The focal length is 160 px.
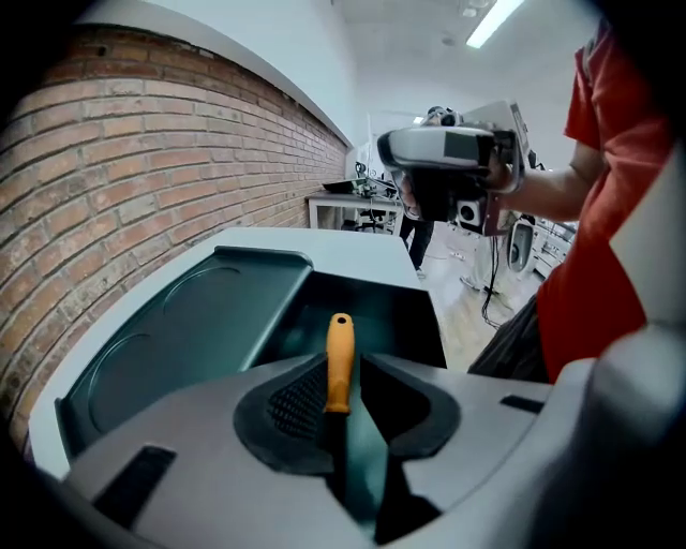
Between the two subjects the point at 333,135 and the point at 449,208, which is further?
the point at 333,135

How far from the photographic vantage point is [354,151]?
92.52 inches

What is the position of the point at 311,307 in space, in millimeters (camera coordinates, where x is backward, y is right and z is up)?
(-203, -39, -41)

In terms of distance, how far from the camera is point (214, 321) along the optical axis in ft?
0.338

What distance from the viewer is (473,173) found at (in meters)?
0.126

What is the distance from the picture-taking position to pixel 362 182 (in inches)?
50.42

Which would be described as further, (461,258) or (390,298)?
(461,258)

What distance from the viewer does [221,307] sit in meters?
0.114

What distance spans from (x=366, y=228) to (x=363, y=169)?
998 mm

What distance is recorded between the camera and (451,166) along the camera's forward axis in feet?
0.329

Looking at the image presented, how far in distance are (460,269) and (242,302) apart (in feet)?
7.460

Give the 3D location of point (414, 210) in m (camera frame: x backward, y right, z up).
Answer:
(-0.165, 0.081, 0.072)

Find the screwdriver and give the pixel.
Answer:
[338, 342]

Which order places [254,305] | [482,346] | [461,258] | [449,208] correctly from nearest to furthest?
[254,305] < [449,208] < [482,346] < [461,258]

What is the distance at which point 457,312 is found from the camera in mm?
1185

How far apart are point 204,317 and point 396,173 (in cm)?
22.1

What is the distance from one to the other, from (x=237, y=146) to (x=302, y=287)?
2.581ft

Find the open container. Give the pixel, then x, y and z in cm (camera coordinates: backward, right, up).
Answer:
(406, 306), at (-17.1, 7.2, -3.4)

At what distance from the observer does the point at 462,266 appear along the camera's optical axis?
184.1cm
